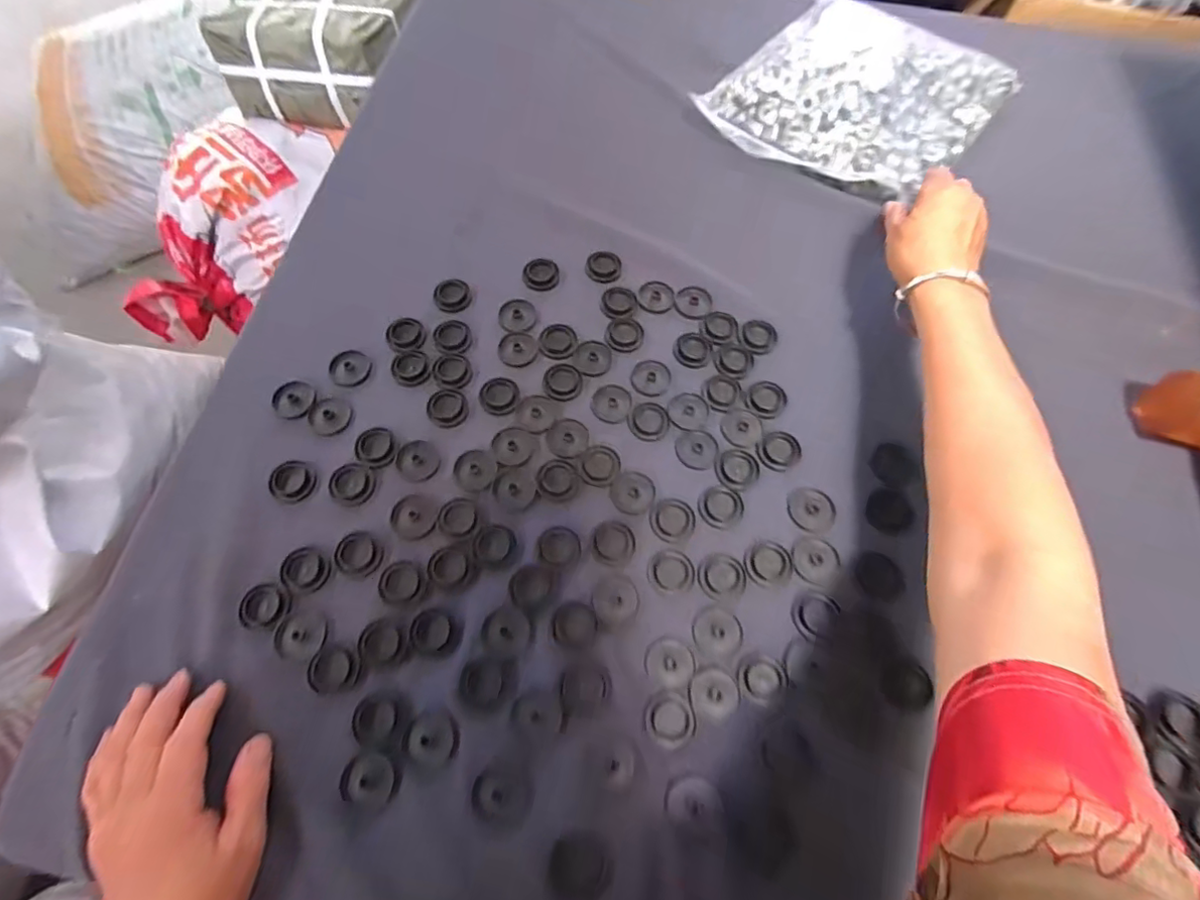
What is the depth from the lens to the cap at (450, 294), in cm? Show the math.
Opposite edges: (433, 296), (472, 296)
True size across the line of sight ≈ 3.5 cm
Apparent size = 472 − 433 = 39 px
Focal length ≈ 580 px
Distance from the camera = focal length × true size / apparent size = 580 × 3.5 / 39 = 52.1 cm
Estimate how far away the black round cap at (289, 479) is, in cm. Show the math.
Opposite edges: (268, 481), (316, 481)
True size across the line of sight ≈ 3.6 cm
Apparent size = 316 − 268 = 48 px
Distance from the camera = focal length × true size / apparent size = 580 × 3.6 / 48 = 43.5 cm
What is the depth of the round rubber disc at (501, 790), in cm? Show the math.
Opposite edges: (502, 762), (502, 825)
True size across the line of sight ≈ 3.9 cm
Apparent size = 825 − 762 = 63 px
Distance from the camera = focal length × true size / apparent size = 580 × 3.9 / 63 = 35.9 cm
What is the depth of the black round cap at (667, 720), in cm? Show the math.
Opposite edges: (669, 693), (669, 747)
True size across the line of sight ≈ 3.6 cm
Apparent size = 747 − 693 = 54 px
Distance from the camera = focal length × true size / apparent size = 580 × 3.6 / 54 = 38.7 cm
